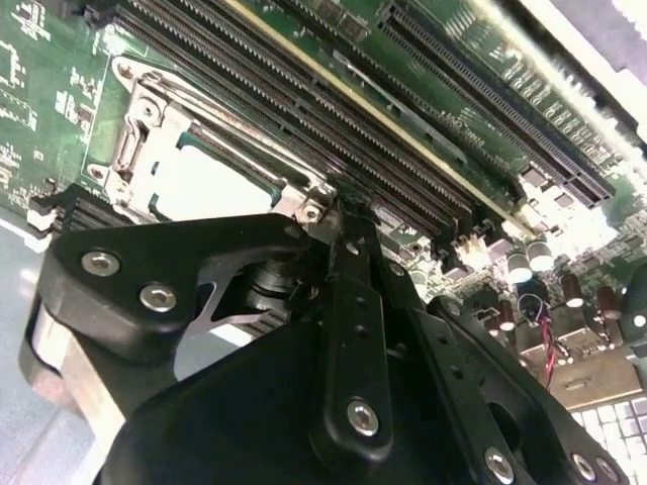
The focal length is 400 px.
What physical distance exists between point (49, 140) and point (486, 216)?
17.6cm

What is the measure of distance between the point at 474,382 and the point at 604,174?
0.090m

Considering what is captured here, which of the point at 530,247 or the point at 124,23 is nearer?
the point at 124,23

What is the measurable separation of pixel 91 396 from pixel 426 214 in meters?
0.121

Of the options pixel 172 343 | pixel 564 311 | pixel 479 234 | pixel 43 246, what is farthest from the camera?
pixel 43 246

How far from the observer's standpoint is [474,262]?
141 mm

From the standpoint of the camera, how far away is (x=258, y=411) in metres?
0.063

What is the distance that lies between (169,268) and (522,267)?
0.130 metres

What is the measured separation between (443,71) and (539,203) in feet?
0.206

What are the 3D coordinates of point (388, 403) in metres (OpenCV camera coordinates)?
(0.011, 0.027, 0.067)

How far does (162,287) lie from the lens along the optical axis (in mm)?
72

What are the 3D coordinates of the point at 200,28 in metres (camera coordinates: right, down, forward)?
(-0.036, -0.063, 0.119)

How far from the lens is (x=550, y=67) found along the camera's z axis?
46mm

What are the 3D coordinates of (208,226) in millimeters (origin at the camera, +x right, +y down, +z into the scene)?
(-26, -3, 93)

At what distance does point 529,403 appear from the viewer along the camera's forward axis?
0.089m

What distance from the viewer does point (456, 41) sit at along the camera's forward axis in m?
0.107

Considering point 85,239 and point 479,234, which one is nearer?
point 85,239

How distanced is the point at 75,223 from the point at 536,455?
0.204m

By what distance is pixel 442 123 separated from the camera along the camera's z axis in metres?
0.127

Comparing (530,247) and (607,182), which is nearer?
(607,182)

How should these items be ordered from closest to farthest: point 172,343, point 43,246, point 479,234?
1. point 172,343
2. point 479,234
3. point 43,246

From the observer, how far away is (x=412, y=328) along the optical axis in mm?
92

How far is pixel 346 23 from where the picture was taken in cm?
11.2
